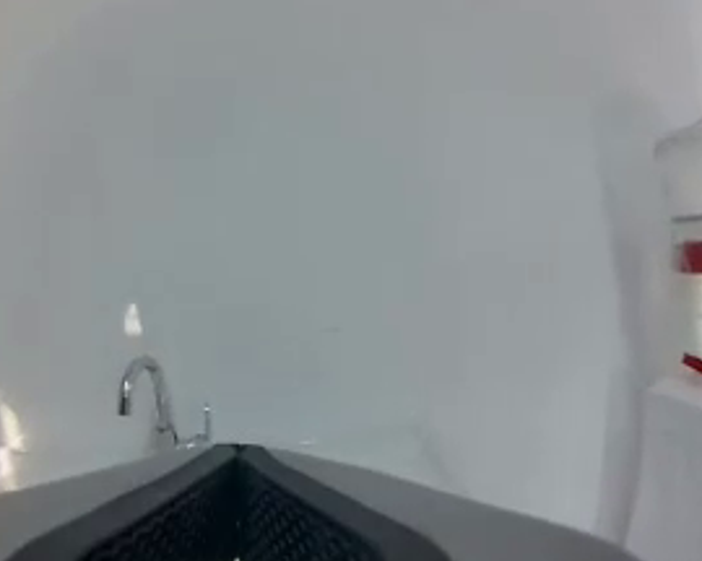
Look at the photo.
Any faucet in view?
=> Yep
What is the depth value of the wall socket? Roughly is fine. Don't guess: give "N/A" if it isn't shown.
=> N/A
